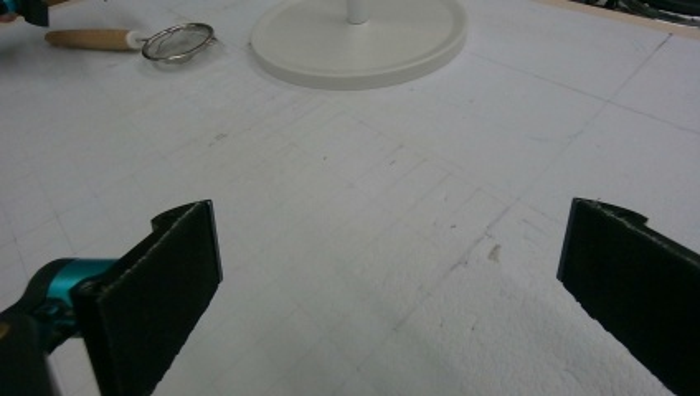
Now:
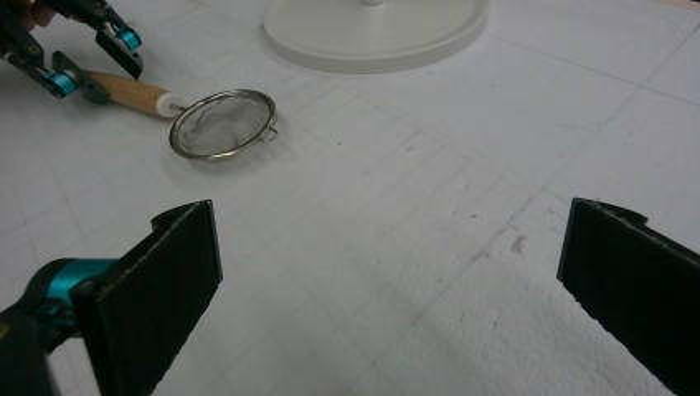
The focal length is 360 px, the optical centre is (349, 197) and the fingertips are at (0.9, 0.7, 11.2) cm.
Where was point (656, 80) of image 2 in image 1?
[622, 95]
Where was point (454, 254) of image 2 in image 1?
[435, 263]
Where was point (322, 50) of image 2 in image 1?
[309, 67]
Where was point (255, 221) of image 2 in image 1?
[244, 234]
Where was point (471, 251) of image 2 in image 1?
[450, 260]
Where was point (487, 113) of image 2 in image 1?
[466, 127]
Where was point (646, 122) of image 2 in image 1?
[613, 136]
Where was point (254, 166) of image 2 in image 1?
[243, 180]
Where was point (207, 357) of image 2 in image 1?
[197, 367]
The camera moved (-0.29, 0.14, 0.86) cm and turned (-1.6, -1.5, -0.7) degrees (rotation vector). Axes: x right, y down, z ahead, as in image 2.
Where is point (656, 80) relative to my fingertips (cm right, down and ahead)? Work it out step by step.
In image 1: (622, 95)
Lens distortion: small
With the camera's turn undone = (622, 95) rotated by (1.6, 1.5, 0.7) degrees = (641, 85)
Disparity in x = 641 - 656 = -15 px
Pixels from centre = 641 - 349 = 292 px
Depth = (focal length * move right - pixels from centre * move ahead) / disparity = (360 * (-0.29) - 292 * 0.86) / (-15) = (-104.4 - 251.12) / (-15) = -355.52 / (-15) = 23.7 cm
Right of the camera: about 20.4 cm
Down from the camera: about -7.8 cm
Offset = (right, down, depth) - fingertips = (20.4, -7.8, 23.7) - (0.9, 0.7, 11.2) = (19.5, -8.5, 12.5) cm
If I closed now, would that point be between the fingertips? no
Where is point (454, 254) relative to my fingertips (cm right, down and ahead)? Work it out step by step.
In image 1: (435, 263)
Lens distortion: small, but the shift is too small to rely on once the turn is undone
Estimated depth: about 16.8 cm
Right of the camera = (x - centre x) * depth / focal length = (454 - 349) * 16.8 / 360 = 4.9 cm
Down from the camera = (y - centre y) * depth / focal length = (254 - 197) * 16.8 / 360 = 2.7 cm
Offset = (right, down, depth) - fingertips = (4.9, 2.7, 16.8) - (0.9, 0.7, 11.2) = (4.0, 2.0, 5.6) cm
If I closed now, would that point be between the fingertips? no
